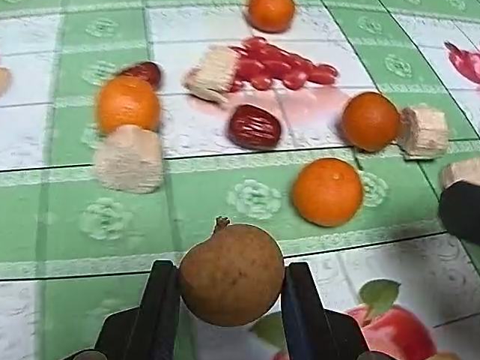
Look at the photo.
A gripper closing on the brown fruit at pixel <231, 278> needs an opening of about 2.8 cm.
